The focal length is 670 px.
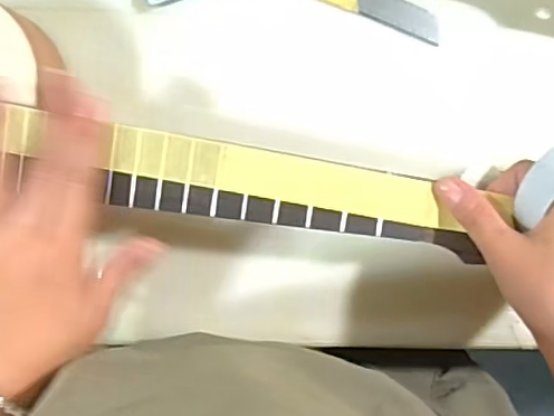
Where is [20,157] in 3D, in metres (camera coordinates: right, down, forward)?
(-0.130, -0.026, 0.348)

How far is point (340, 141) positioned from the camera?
0.421 m

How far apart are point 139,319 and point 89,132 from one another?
0.141 meters

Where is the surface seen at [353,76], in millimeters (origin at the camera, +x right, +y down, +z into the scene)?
(48, -81, 412)

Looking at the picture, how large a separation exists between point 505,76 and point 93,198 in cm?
25.2

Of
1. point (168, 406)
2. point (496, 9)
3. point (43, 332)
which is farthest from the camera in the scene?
point (496, 9)

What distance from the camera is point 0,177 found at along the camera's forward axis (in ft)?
1.066

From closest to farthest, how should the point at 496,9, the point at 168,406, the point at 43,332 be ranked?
the point at 168,406 → the point at 43,332 → the point at 496,9

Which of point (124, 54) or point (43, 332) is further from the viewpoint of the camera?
point (124, 54)

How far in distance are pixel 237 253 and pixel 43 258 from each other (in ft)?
0.422

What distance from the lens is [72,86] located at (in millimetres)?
340

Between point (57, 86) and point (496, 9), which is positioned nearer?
point (57, 86)

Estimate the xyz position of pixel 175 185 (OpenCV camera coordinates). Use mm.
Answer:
(-52, -12, 354)

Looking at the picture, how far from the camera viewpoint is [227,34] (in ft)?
1.327

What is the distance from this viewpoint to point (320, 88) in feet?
1.356

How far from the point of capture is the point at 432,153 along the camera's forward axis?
420 mm

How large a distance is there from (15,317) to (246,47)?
19.9 centimetres

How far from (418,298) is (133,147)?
0.660 ft

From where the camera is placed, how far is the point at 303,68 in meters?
0.410

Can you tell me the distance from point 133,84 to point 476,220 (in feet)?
0.708

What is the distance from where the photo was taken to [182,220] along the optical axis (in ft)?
1.368

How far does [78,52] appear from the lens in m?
0.408

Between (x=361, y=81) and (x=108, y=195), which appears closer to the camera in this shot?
(x=108, y=195)
